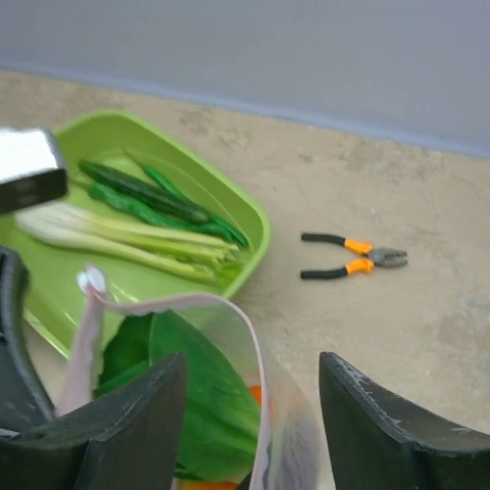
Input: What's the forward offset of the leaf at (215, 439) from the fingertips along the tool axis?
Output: About 41 millimetres.
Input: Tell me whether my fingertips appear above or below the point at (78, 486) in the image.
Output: In the image, the fingertips are above the point at (78, 486).
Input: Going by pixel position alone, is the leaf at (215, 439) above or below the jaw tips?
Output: The leaf at (215, 439) appears below the jaw tips in the picture.
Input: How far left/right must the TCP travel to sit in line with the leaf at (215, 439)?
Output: Maybe 23 millimetres left.
